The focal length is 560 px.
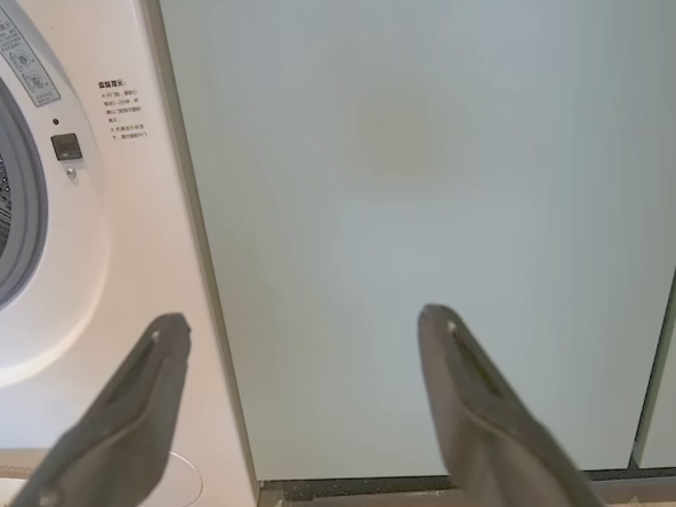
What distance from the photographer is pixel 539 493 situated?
0.235ft

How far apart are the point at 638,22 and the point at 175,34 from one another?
0.344 m

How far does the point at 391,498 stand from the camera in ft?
2.328

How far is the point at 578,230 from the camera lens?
497mm

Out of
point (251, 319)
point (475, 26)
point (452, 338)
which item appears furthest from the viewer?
point (251, 319)

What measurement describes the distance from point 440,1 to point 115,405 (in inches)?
15.82

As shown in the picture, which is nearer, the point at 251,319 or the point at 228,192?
the point at 228,192

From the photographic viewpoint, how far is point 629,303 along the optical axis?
1.748 ft

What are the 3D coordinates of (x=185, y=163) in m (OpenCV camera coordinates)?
(-0.131, -0.076, 0.474)

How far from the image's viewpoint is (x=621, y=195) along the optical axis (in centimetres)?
48.3

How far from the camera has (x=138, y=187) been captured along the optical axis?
473mm

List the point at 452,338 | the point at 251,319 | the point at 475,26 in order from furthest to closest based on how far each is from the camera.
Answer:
the point at 251,319 → the point at 475,26 → the point at 452,338

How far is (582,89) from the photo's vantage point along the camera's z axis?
0.442m

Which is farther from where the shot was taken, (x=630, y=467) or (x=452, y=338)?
(x=630, y=467)

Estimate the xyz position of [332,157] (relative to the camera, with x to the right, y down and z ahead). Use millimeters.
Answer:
(-5, -79, 463)

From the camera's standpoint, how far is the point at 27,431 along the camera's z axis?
61.3 centimetres

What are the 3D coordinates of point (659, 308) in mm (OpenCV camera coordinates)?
(298, 52, 535)

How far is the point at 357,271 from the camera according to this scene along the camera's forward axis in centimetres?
51.3

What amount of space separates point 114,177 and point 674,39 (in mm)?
452

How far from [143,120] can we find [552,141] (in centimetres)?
33.0

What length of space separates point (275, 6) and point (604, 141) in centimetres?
28.0

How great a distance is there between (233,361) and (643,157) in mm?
412

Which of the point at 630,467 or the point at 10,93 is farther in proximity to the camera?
the point at 630,467
